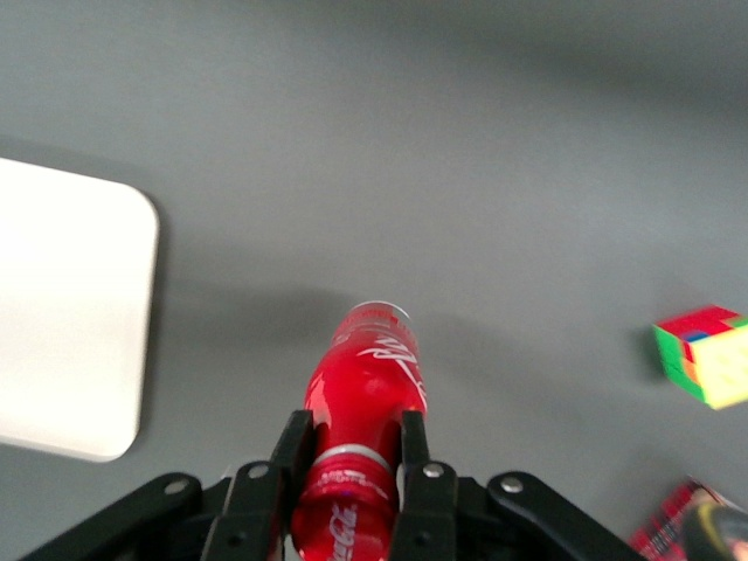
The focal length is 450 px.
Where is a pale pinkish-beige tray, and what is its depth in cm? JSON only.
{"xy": [63, 317], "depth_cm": 40.3}
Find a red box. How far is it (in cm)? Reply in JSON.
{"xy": [667, 528], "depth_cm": 42.7}
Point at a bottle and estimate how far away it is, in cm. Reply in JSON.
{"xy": [365, 373], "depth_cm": 17.7}
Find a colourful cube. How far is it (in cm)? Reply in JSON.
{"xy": [701, 354], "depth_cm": 35.1}
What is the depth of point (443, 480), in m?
0.103
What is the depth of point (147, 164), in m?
0.378
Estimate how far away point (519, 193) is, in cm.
37.7
